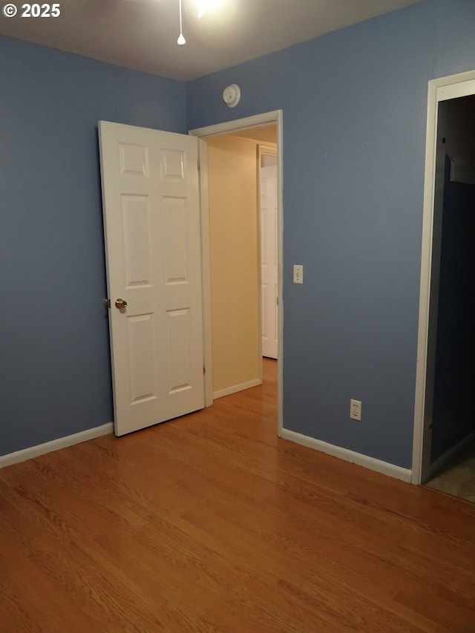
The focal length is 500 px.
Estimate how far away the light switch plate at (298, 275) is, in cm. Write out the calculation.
Edges: (298, 264), (298, 284)
True size ≈ 12.3 cm
Size in the image = 284 - 264 = 20 px
Depth = focal length × true size / size in the image = 500 × 12.3 / 20 = 307.5 cm
